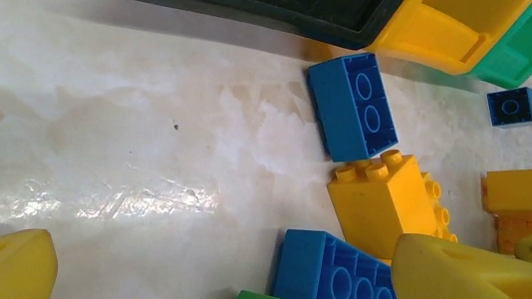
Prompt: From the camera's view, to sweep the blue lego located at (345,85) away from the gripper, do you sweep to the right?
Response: yes

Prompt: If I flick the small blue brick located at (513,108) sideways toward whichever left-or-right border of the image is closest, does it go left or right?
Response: right

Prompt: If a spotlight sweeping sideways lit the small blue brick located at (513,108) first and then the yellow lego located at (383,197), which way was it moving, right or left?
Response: left

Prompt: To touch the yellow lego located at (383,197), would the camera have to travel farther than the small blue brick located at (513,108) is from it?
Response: no

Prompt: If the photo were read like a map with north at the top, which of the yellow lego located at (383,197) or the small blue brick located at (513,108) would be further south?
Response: the yellow lego

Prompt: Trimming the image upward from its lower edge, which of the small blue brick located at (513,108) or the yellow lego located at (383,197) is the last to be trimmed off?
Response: the small blue brick

